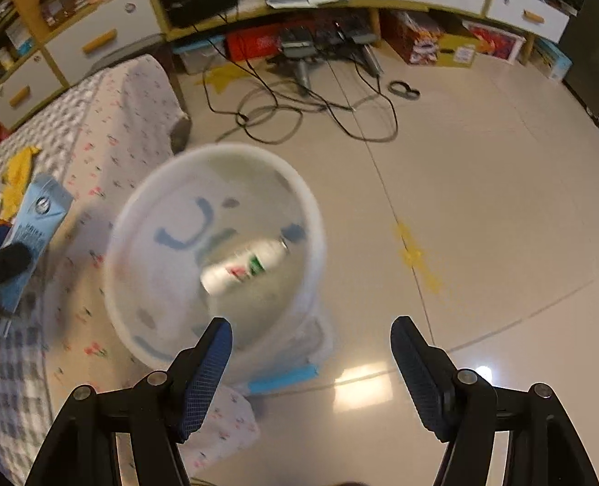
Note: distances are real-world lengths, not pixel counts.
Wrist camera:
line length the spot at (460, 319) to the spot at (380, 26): 87cm
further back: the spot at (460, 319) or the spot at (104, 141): The spot at (460, 319)
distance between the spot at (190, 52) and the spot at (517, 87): 113cm
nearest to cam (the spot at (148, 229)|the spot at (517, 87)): The spot at (148, 229)
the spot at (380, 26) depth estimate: 68cm
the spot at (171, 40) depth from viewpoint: 59cm
